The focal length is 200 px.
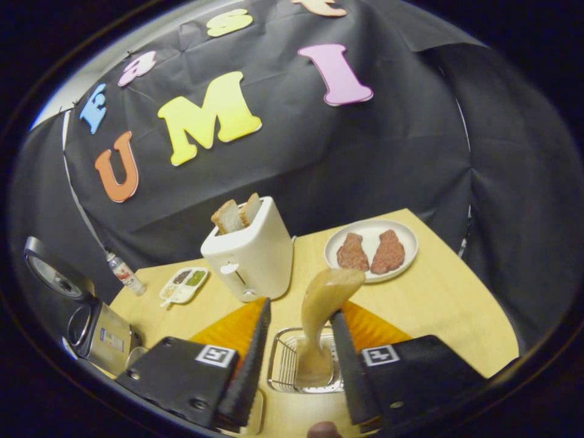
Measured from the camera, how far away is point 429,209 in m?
0.614

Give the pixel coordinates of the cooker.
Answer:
(103, 333)

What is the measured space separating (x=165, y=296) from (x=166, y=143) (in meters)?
0.584

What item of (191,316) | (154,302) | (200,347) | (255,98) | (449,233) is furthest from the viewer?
(449,233)

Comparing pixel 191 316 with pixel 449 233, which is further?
pixel 449 233

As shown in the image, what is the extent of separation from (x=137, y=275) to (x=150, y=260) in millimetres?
120

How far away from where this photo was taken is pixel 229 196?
24.59 inches

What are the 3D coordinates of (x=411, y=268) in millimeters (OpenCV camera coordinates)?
(211, 99, 290)

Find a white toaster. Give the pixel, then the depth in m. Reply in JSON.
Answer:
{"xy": [248, 249], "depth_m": 0.300}

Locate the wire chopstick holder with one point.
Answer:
(286, 365)

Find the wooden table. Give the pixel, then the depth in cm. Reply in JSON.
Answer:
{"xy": [443, 310], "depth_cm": 18.8}

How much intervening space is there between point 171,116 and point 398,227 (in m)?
0.818

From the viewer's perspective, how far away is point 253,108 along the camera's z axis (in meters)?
0.523

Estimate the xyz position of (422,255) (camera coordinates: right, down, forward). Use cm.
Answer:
(24.7, 7.7, 30.6)

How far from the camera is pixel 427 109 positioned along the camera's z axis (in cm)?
46.1

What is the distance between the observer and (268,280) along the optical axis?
1.077 feet

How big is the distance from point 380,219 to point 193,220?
614 mm

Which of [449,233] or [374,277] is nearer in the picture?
[374,277]

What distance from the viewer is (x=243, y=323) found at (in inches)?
3.94

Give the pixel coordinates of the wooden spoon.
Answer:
(322,310)

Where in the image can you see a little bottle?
(123, 274)

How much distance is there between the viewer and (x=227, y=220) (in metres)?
0.383

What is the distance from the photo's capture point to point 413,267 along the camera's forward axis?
290mm
